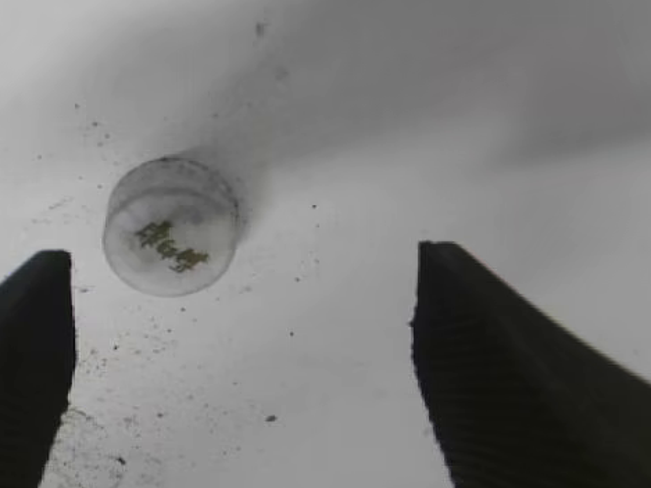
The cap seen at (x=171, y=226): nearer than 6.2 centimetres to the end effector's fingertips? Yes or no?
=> Yes
